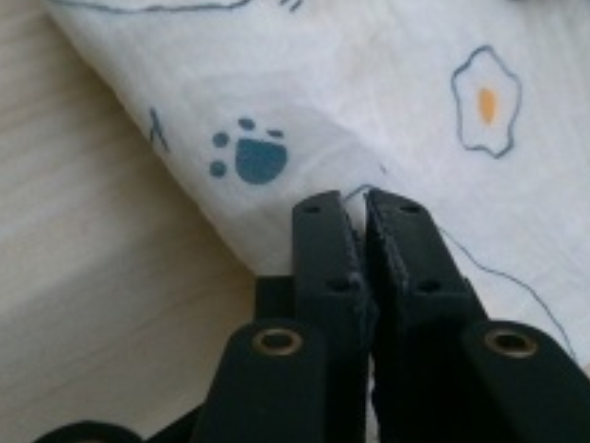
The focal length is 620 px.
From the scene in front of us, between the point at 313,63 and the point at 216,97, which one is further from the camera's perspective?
the point at 313,63

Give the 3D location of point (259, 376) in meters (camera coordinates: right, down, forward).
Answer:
(-0.004, 0.016, 0.066)

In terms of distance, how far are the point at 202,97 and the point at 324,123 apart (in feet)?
0.099

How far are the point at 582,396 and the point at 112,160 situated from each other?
0.114 m

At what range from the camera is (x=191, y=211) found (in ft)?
0.481

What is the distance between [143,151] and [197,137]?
35 mm

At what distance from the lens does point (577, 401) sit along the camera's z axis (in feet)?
0.200

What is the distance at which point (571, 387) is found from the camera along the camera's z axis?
63 mm

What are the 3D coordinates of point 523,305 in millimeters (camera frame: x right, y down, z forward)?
(59, 21, 159)

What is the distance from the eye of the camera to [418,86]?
162 mm

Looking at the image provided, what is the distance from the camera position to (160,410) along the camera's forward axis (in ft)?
0.418

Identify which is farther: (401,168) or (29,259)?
(401,168)

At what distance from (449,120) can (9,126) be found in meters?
0.109

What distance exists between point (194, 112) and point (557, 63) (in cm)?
11.5

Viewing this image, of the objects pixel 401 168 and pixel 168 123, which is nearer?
pixel 168 123

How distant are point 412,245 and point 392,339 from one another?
1.6cm

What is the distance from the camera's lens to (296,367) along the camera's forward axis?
68 millimetres

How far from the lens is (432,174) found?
160 millimetres

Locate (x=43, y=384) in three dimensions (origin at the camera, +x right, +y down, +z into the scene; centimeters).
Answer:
(-4.9, 3.2, 12.2)

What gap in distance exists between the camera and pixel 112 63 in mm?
121

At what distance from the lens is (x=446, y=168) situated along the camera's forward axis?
16.2cm
